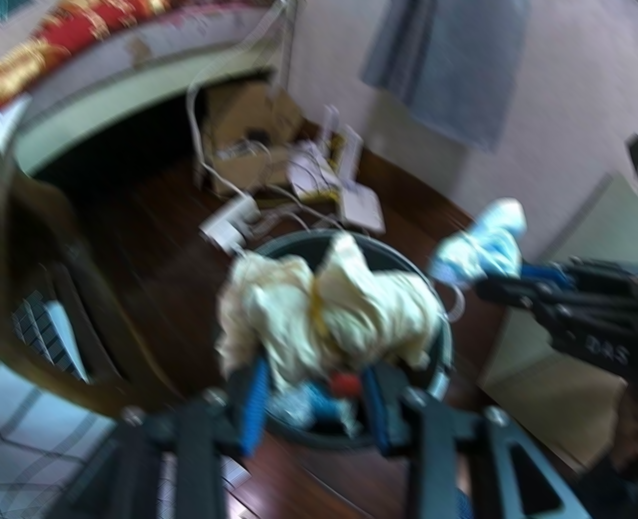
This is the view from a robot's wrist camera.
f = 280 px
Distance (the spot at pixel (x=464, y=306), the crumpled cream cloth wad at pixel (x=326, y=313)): 60.9 centimeters
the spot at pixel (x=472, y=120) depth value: 38.4 centimeters
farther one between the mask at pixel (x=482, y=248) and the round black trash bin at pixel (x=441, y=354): the round black trash bin
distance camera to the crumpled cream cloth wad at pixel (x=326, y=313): 9.6 centimeters
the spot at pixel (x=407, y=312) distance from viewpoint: 9.6 centimeters
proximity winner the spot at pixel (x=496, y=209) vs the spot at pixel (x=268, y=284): the spot at pixel (x=268, y=284)
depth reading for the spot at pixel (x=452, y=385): 47.8 centimeters
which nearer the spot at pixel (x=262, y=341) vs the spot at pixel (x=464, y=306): the spot at pixel (x=262, y=341)
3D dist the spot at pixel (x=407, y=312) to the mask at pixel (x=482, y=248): 8.2 centimeters
